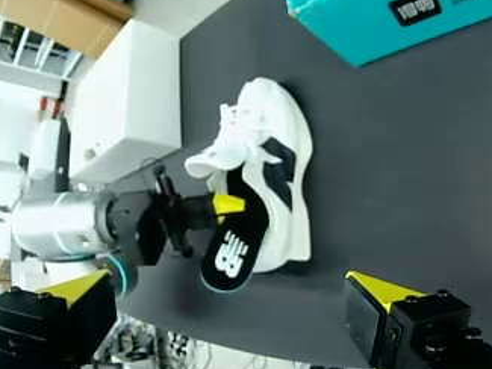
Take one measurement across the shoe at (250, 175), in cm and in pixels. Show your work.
True size ≈ 15.8 cm
Endpoints: (189, 175), (303, 175)
Size in pixels = 303 - 189 = 114 px
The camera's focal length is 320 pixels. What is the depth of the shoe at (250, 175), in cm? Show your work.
Depth = focal length × true size / size in pixels = 320 × 15.8 / 114 = 44.4 cm
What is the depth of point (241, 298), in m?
0.509
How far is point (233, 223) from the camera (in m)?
0.382
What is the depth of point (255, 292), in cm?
49.0
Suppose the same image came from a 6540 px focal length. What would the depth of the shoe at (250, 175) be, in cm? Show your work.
Depth = focal length × true size / size in pixels = 6540 × 15.8 / 114 = 906.4 cm
